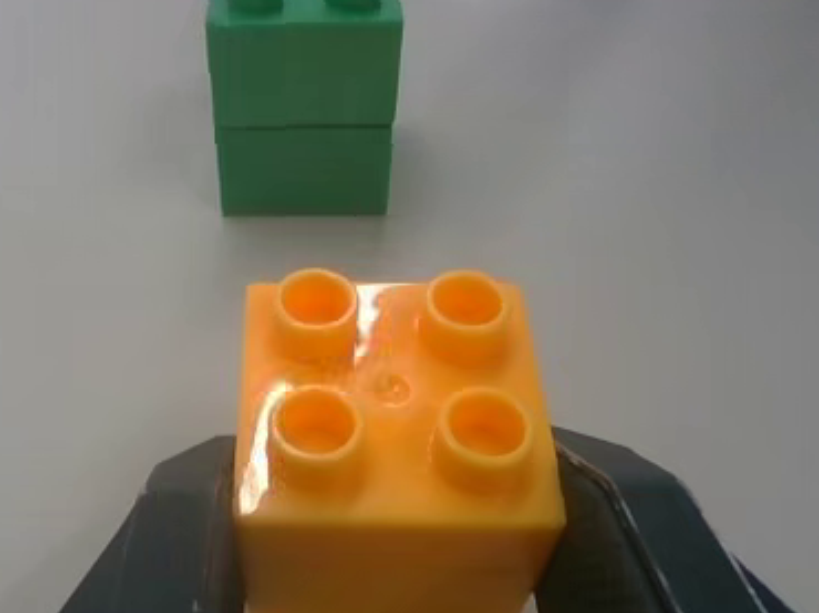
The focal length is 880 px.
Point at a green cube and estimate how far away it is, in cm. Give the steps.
Position in the image: (302, 9)
Edges: (206, 25), (401, 21)
Size in the image = √((401 - 206)² + (25 - 21)²) = 195 px
Physical size ≈ 2.9 cm
Depth = focal length × physical size / size in the image = 880 × 2.9 / 195 = 13.1 cm
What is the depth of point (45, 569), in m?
0.107
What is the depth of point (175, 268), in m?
0.147
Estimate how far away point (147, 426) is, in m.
0.122
